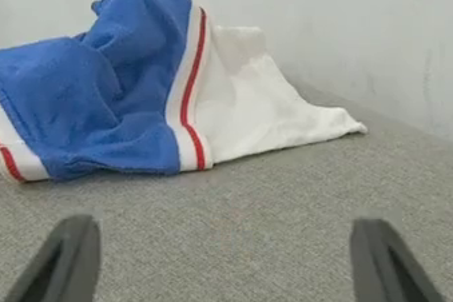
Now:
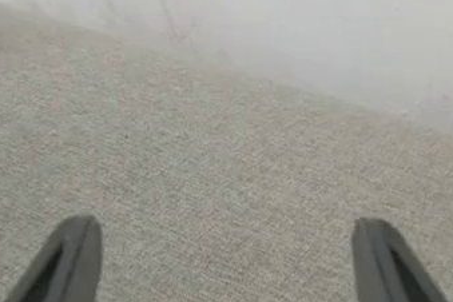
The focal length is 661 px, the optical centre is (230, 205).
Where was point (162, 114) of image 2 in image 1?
out of view
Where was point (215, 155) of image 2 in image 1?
out of view
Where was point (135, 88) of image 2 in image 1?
out of view
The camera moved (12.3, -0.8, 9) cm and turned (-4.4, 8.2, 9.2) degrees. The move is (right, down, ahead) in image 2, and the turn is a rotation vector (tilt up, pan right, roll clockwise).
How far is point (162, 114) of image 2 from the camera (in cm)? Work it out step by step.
Match in image 1: out of view, so can't triangulate
Depth by eye ≈ 29.2 cm
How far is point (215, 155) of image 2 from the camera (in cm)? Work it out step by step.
Match in image 1: out of view, so can't triangulate
Depth by eye ≈ 26.1 cm
